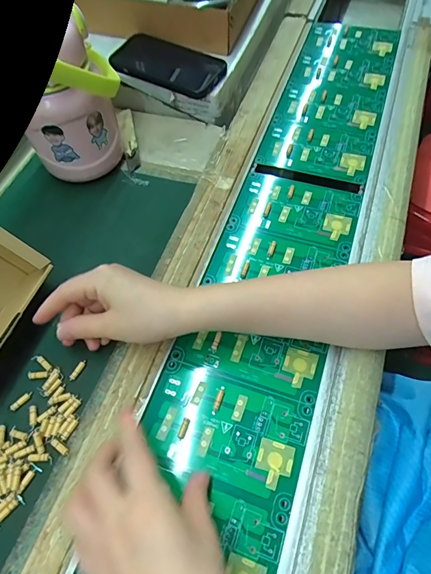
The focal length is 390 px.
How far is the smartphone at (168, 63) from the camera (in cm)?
51.2
